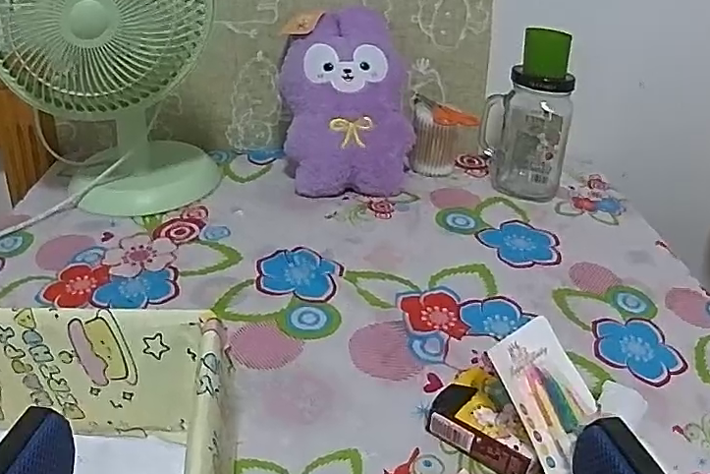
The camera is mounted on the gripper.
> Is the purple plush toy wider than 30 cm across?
No
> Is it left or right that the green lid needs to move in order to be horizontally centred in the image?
Left
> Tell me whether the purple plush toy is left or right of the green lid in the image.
Left
